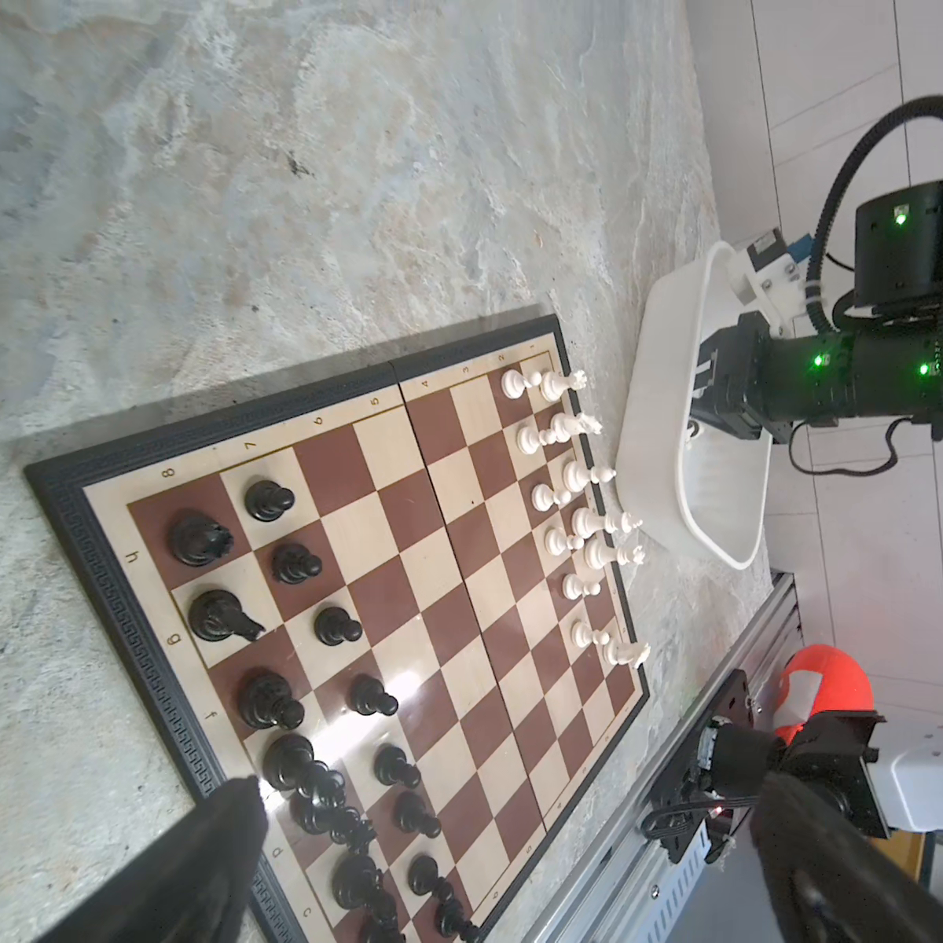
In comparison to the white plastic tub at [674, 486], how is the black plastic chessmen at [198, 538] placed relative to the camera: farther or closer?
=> closer
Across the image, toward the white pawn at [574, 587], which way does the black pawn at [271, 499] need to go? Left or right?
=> right
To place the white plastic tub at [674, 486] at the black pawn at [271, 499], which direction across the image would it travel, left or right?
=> left
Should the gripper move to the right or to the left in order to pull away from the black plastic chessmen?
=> right
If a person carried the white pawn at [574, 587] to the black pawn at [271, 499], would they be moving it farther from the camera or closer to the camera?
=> closer
